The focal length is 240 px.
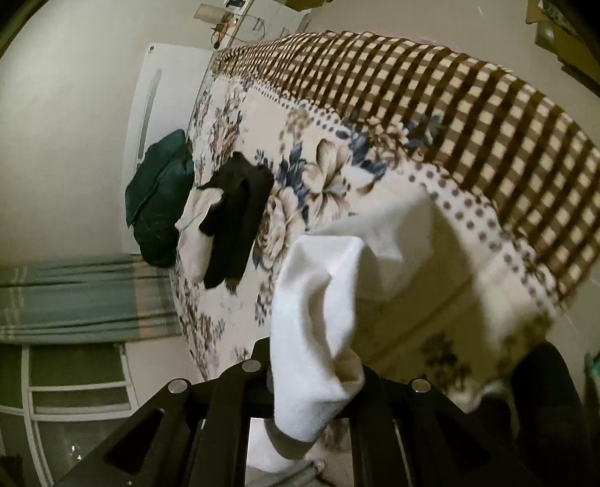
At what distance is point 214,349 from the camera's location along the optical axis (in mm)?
969

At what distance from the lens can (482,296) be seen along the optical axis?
8.64 inches

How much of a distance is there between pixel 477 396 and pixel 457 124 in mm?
358

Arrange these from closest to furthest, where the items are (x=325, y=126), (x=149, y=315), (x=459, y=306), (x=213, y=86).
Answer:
(x=459, y=306) < (x=325, y=126) < (x=213, y=86) < (x=149, y=315)

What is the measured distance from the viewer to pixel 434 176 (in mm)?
261

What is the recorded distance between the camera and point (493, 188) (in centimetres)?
20.3

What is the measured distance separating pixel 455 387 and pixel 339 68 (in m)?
0.560

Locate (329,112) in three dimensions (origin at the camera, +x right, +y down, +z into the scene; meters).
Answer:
(0.054, -0.243, 0.390)

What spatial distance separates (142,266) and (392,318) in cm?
230.2

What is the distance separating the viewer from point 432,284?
10.71 inches

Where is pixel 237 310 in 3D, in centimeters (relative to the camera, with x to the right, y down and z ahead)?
(-20.2, 21.5, 72.4)

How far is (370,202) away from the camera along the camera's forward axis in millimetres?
341

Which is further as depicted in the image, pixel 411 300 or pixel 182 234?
pixel 182 234

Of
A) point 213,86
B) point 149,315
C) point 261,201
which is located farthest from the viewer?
point 149,315

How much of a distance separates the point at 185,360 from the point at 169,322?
13.49 inches

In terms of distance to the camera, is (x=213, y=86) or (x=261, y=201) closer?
(x=261, y=201)

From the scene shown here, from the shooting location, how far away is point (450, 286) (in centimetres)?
25.3

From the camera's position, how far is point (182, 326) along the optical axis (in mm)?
1485

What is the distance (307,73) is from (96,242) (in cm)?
231.9

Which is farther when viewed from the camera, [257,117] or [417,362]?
[257,117]

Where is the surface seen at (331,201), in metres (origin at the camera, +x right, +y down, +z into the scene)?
(0.053, -0.072, 0.400)

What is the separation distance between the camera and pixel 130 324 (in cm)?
149.1

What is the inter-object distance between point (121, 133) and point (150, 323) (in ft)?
4.948
